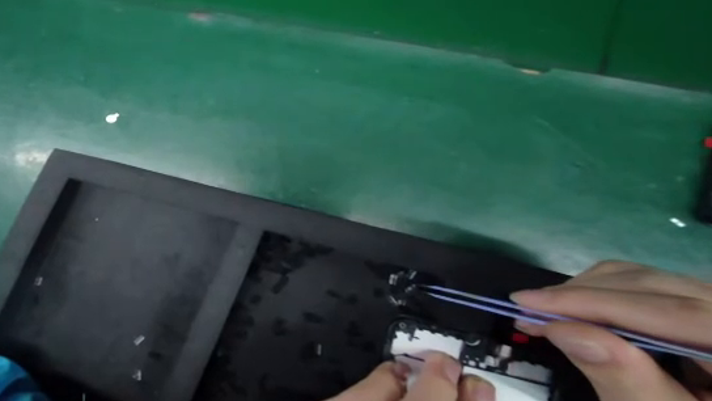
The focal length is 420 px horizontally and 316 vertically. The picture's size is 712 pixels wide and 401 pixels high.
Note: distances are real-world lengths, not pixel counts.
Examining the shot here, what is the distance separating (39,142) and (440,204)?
0.839ft

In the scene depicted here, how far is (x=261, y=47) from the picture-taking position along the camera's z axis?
255 mm

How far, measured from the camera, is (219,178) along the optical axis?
0.248 metres

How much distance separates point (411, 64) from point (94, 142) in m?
0.212

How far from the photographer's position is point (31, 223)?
194 millimetres

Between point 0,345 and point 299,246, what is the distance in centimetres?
19.6

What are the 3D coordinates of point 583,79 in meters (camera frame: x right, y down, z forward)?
(0.124, -0.096, 0.302)

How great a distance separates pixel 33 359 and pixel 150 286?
9.1cm

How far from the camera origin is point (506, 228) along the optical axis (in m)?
0.288

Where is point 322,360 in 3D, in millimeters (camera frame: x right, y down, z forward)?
(-22, 113, 252)

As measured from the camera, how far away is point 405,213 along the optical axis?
0.274 m

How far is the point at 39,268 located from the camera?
214 mm

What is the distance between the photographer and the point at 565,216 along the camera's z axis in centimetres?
29.6

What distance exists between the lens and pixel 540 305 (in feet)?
0.650

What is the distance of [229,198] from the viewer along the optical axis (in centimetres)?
22.6

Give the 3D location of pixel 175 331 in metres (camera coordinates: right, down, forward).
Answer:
(-0.100, 0.100, 0.232)
